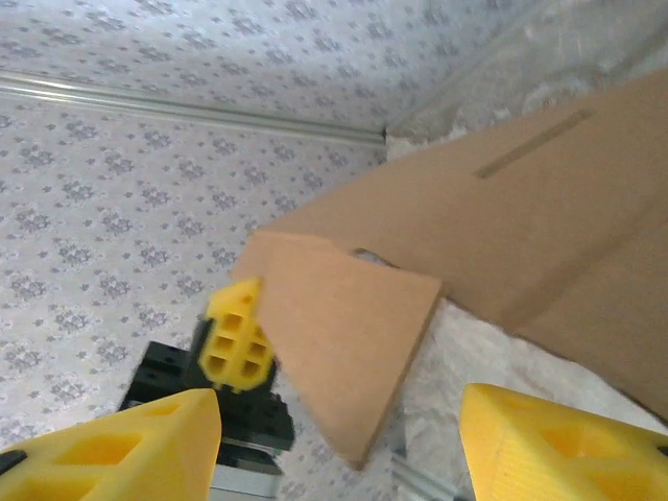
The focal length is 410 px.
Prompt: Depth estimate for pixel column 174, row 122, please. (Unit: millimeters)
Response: Roughly 815 mm

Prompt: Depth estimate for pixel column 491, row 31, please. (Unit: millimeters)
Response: Roughly 643 mm

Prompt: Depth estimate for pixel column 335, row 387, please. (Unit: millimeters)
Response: Roughly 108 mm

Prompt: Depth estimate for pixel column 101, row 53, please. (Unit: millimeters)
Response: Roughly 660 mm

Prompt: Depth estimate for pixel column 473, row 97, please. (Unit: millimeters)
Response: Roughly 674 mm

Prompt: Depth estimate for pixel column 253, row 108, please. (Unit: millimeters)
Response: Roughly 856 mm

